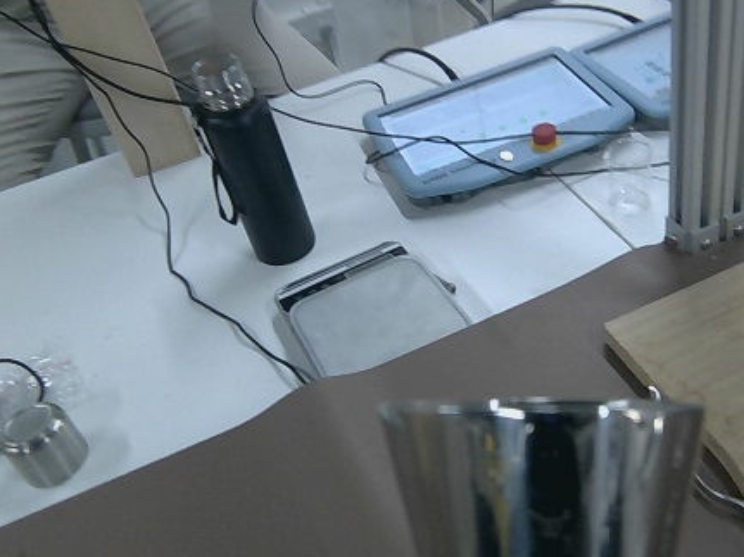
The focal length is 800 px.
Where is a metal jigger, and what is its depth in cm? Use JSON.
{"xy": [546, 504], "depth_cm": 12.7}
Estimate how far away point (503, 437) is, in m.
0.13
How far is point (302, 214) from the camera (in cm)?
88.3
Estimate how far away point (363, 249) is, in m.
0.89
